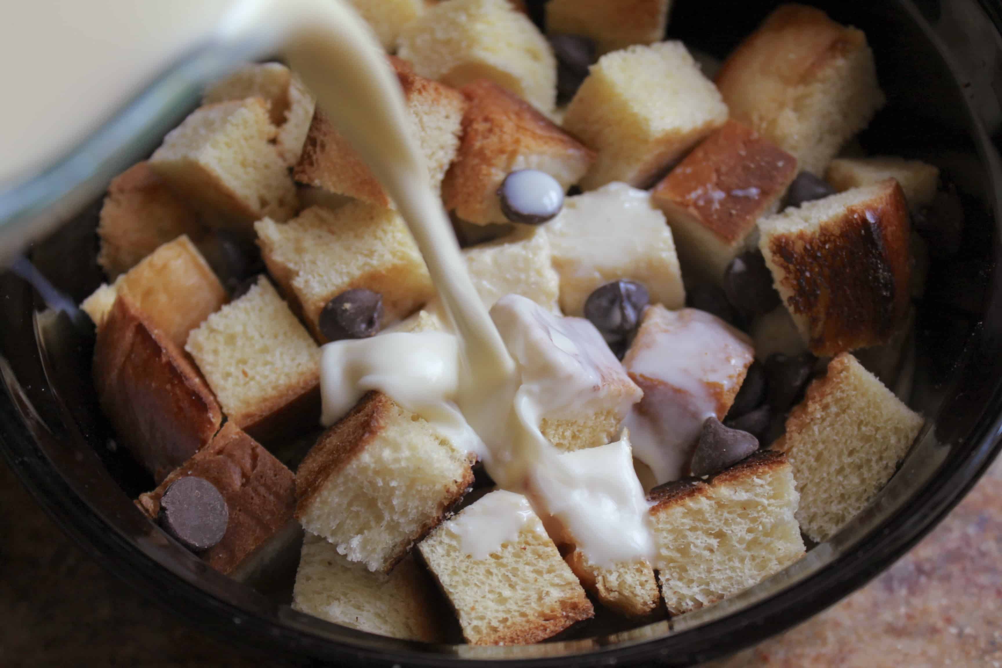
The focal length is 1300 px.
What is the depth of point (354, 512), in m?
0.191
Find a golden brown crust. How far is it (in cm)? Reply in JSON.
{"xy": [151, 392], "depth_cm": 20.1}
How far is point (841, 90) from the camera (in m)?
0.225
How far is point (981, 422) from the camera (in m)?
0.178
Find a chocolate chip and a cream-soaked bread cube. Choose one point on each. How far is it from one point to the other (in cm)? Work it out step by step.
Chocolate chip: pixel (193, 513), depth: about 18.9 cm
Cream-soaked bread cube: pixel (845, 445), depth: about 19.8 cm
Offset in the image plane: about 9.7 cm
Depth offset = 19.8 - 18.9 = 0.9 cm
Distance = sqrt(offset in the image plane^2 + depth offset^2) = sqrt(9.7^2 + 0.9^2) = 9.7 cm
